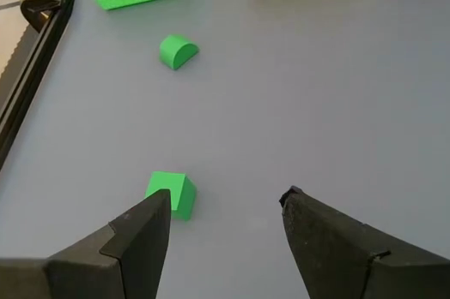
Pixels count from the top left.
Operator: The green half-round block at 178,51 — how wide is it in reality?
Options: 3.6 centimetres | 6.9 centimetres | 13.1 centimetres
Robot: 3.6 centimetres
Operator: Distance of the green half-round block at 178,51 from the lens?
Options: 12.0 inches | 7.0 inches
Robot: 12.0 inches
